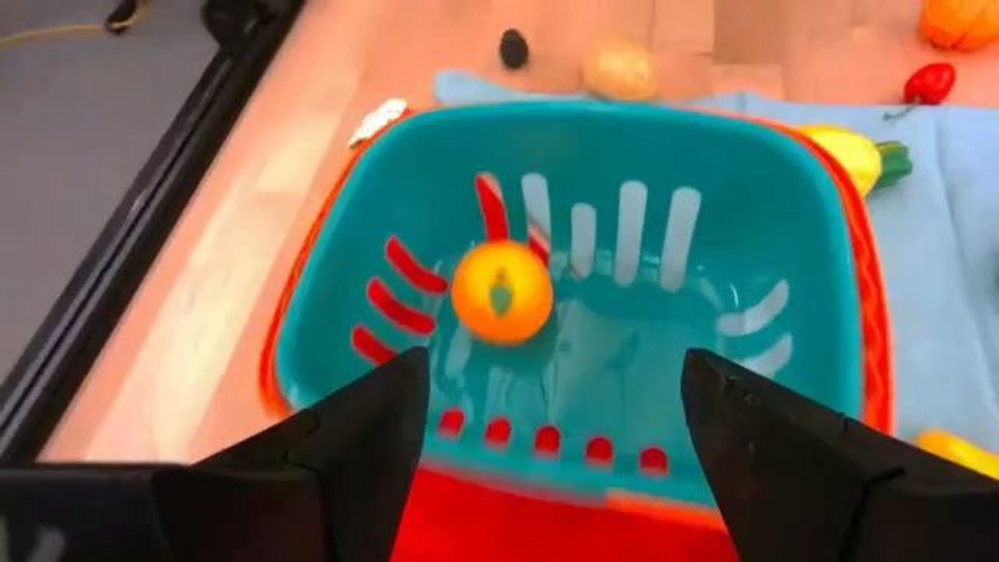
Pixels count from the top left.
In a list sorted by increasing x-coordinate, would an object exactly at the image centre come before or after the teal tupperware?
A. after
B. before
B
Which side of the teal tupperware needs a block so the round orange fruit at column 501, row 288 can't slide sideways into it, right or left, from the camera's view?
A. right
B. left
B
